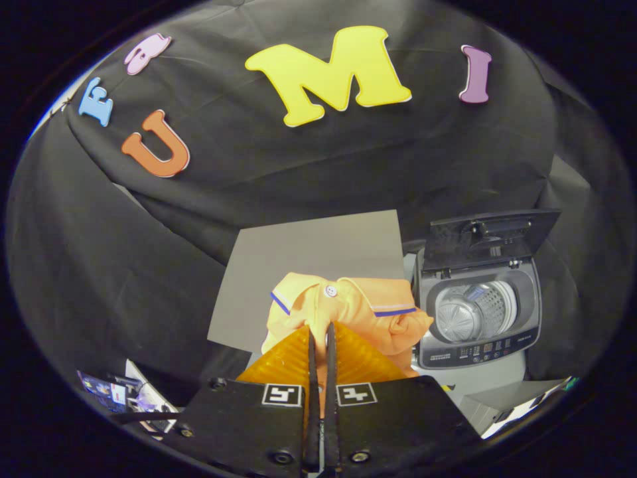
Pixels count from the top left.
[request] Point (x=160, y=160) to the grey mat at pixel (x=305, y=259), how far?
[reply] Somewhere around 43.3 centimetres.
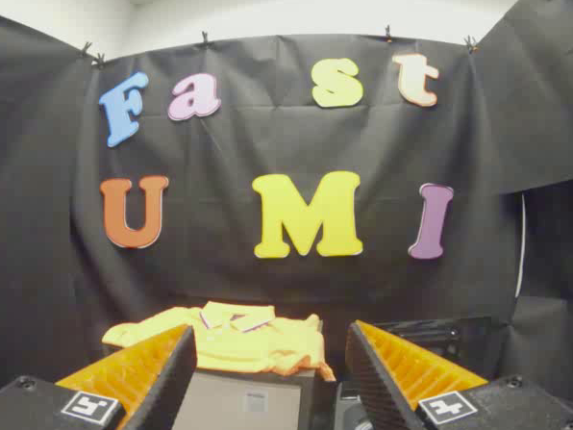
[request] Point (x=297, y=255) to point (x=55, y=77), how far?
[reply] Somewhere around 152.6 centimetres.
